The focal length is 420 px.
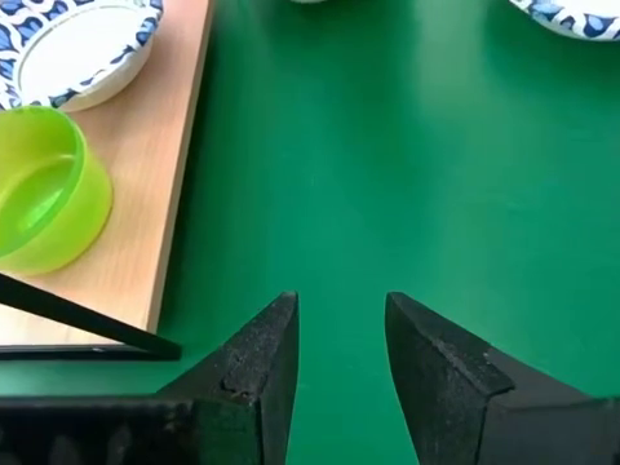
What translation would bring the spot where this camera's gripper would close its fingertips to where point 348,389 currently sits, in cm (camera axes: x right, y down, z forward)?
(1.5, 7.8, 15.2)

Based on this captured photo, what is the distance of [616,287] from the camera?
10.12 inches

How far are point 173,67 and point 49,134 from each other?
4.58 inches

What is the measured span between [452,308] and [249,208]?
0.552 feet

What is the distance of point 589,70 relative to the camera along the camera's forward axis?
0.329 m

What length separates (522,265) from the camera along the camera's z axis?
274 mm

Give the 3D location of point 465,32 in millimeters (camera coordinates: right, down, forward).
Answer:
(138, -177, 373)

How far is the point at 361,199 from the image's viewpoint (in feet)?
1.044

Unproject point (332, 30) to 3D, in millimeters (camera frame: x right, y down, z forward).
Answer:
(22, -196, 406)

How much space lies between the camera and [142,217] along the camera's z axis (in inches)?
11.69

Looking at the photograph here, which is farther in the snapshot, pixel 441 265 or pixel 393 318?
pixel 441 265

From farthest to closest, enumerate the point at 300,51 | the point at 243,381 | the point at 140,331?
1. the point at 300,51
2. the point at 140,331
3. the point at 243,381

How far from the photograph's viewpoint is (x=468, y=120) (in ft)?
1.085

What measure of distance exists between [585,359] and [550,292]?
0.140 feet

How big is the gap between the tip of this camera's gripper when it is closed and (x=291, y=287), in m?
0.191

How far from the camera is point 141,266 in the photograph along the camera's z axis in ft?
0.916

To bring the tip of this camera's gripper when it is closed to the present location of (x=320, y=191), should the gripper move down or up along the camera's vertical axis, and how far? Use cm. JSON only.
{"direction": "up", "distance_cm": 5.2}

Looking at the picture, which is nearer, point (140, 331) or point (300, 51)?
point (140, 331)

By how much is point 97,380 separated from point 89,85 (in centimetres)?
21.3

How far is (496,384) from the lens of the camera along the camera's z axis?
0.199 ft

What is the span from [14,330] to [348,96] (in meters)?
0.309

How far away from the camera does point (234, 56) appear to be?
41.6 cm

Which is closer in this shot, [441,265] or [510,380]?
[510,380]

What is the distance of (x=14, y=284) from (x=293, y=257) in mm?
179

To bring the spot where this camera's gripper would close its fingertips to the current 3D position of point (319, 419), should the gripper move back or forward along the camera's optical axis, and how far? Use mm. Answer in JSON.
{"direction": "forward", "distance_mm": 147}

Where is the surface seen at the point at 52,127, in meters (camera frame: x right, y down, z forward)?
(-0.187, -0.076, 0.299)

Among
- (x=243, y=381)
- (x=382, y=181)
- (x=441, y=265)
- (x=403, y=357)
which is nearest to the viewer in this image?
(x=243, y=381)
